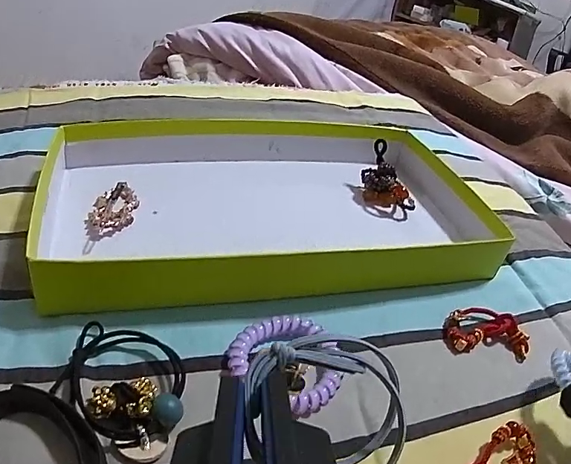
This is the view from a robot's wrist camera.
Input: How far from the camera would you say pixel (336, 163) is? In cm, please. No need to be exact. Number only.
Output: 37
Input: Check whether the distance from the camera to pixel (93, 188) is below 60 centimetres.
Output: yes
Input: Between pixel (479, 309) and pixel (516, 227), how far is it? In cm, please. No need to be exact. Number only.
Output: 12
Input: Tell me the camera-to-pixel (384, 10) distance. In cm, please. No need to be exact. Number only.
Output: 225
